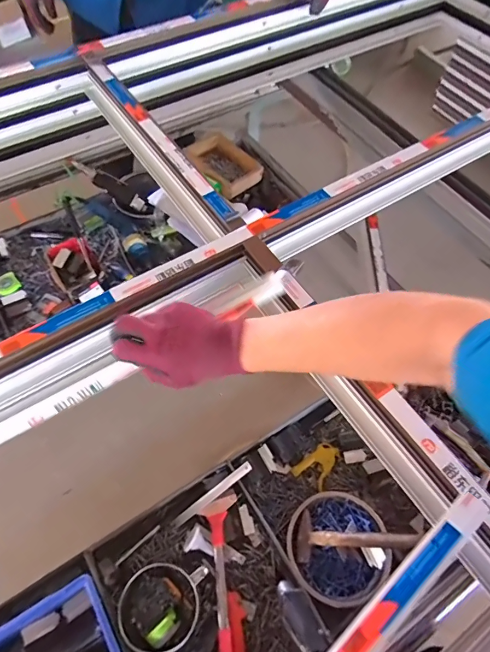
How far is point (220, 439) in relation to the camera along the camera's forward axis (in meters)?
1.47

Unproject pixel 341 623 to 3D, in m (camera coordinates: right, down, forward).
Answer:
(0.196, 0.603, 0.838)

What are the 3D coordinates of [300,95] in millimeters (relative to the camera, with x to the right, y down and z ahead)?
(178, -740, 1324)

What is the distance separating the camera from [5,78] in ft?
2.79

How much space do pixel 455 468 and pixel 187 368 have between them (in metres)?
0.32

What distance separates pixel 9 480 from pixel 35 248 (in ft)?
2.24

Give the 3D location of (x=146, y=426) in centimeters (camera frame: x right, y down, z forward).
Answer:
(-34.0, 34.7, 143.1)

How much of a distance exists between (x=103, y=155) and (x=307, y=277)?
0.80 m

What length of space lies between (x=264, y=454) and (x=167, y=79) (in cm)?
117.7

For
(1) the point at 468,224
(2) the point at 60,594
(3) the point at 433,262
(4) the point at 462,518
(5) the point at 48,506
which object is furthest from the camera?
(5) the point at 48,506

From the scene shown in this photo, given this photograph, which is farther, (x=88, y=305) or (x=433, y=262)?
(x=433, y=262)

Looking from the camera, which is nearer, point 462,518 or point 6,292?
point 462,518

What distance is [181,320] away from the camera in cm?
48.1

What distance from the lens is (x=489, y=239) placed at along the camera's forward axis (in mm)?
972

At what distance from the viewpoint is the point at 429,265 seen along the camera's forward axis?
1146 millimetres

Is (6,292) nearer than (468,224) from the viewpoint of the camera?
No

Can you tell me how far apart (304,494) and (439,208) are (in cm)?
76.8

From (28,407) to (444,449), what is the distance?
489 millimetres

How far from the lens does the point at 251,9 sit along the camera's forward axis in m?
1.02

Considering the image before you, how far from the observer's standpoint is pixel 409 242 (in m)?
1.14

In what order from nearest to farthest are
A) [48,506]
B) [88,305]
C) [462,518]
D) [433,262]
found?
[462,518], [88,305], [433,262], [48,506]

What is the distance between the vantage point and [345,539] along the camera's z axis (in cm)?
81.7

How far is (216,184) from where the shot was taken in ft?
4.18
